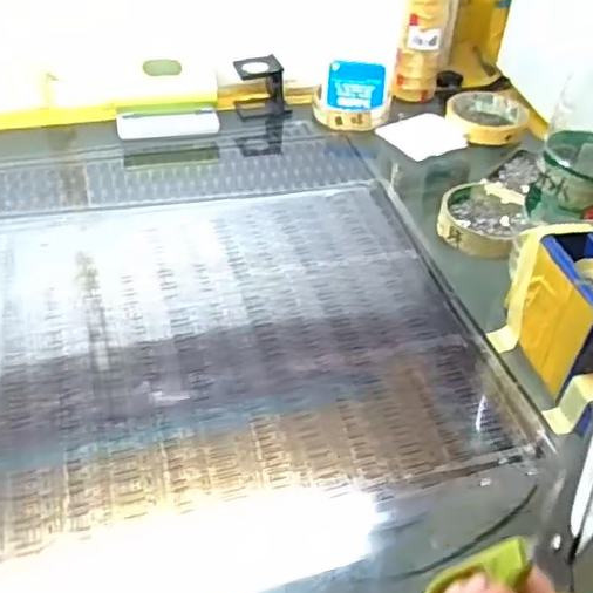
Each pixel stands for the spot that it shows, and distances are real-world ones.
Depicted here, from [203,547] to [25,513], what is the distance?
0.324 feet

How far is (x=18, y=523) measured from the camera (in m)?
0.364

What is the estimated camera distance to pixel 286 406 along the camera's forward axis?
43.9 cm

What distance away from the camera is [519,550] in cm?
26.4

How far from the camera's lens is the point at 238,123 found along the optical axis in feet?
2.478

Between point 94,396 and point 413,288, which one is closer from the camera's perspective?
point 94,396

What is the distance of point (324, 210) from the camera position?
0.619m

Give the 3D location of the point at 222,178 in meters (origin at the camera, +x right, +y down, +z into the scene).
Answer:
(-0.069, -0.107, 0.654)

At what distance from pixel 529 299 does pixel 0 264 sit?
0.394 m

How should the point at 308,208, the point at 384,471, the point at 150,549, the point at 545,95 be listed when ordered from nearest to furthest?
1. the point at 150,549
2. the point at 384,471
3. the point at 308,208
4. the point at 545,95

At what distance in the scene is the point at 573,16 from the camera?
2.361 feet

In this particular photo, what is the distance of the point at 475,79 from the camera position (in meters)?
0.890

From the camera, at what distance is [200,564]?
0.351 meters

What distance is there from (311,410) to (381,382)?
0.055m

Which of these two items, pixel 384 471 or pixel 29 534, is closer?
pixel 29 534

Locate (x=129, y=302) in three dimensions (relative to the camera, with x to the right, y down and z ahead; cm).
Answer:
(-12.2, 0.6, 50.9)

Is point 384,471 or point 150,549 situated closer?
point 150,549

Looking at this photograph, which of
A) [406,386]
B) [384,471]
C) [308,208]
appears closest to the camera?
[384,471]

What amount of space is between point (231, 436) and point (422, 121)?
1.595ft

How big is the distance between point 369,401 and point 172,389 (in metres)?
0.128

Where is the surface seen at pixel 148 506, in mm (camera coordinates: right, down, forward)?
(-83, 118, 376)

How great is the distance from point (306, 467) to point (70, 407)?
6.05 inches

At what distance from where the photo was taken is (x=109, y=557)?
351mm
